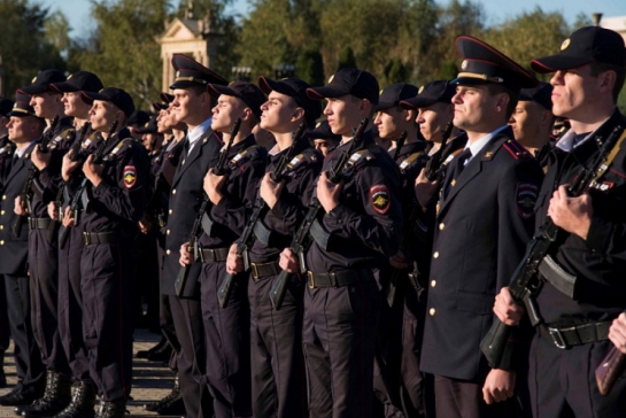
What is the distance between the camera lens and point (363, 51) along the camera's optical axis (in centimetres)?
6481

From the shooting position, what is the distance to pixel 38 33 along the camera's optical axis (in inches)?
2579

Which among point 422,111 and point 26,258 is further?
point 26,258

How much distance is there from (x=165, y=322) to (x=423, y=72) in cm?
6016

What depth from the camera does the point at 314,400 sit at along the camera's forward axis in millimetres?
5811

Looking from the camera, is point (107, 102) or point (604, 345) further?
point (107, 102)

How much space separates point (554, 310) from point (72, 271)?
14.4 feet

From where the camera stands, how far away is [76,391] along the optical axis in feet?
25.8

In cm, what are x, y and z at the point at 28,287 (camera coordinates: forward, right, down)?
(869, -235, 65)

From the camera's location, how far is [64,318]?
7.75 meters

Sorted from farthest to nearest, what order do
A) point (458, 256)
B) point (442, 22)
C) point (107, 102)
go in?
point (442, 22) > point (107, 102) > point (458, 256)

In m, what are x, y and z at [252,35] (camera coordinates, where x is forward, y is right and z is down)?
(58.70, -3.38, -9.67)

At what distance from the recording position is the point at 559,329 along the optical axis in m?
4.16

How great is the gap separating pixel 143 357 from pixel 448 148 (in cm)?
506

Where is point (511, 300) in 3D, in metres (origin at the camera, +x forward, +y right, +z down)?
(4.34, 0.82, 0.37)

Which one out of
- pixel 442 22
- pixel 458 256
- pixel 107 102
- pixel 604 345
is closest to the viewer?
pixel 604 345

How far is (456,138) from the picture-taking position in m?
6.88

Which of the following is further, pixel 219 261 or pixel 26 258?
pixel 26 258

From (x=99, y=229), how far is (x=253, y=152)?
1.43 metres

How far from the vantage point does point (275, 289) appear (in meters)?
5.94

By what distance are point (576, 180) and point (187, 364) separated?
140 inches

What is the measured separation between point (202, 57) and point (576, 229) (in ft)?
123

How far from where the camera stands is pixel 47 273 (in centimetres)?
805
